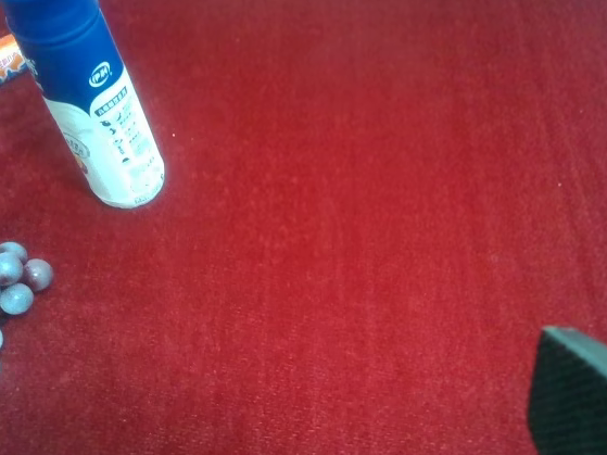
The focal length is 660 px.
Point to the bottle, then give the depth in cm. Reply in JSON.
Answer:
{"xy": [92, 102], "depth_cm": 37.2}

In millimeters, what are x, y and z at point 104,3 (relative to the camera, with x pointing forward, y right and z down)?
(579, -170, -191)

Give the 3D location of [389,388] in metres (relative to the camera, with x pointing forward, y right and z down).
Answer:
(0.377, 0.049, 0.091)

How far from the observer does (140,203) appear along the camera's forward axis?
452 mm

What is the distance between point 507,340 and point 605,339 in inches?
2.19

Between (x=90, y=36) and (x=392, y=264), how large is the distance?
0.218 meters

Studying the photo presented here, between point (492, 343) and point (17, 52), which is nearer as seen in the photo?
point (492, 343)

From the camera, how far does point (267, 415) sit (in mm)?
371

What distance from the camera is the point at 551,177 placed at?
1.491ft

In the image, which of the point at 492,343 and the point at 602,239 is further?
the point at 602,239

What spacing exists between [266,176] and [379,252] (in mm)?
98

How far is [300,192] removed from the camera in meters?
0.456

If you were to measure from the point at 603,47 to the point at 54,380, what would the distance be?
45.8 centimetres

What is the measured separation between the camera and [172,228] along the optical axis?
444 millimetres

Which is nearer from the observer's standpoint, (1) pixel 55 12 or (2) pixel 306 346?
(1) pixel 55 12

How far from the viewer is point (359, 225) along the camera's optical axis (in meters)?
0.439

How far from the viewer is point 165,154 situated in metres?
0.480

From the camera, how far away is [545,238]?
42.8 centimetres
